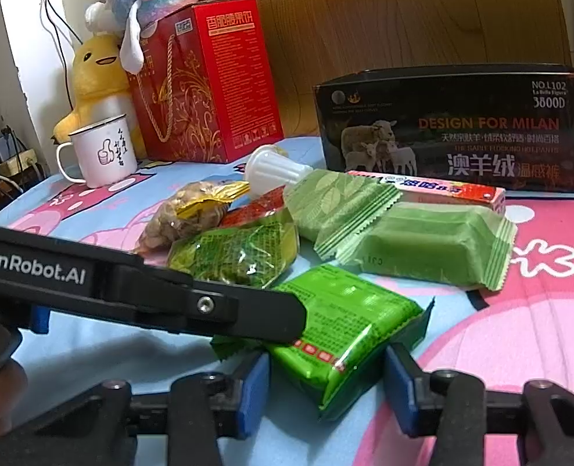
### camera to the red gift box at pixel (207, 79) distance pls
47.1 cm

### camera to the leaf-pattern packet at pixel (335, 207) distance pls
25.5 cm

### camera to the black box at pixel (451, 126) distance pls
28.3 cm

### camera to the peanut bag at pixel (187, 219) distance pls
27.7 cm

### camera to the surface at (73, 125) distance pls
60.2 cm

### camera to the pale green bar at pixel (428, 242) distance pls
20.2 cm

